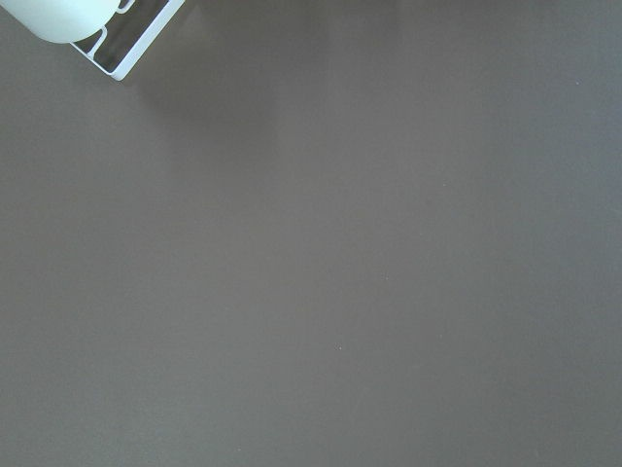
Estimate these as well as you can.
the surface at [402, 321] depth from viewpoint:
34cm.
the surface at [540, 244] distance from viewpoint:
34cm.
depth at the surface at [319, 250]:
35cm.
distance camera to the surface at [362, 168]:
35cm.
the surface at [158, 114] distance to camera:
36cm.
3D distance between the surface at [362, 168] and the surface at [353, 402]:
18cm.
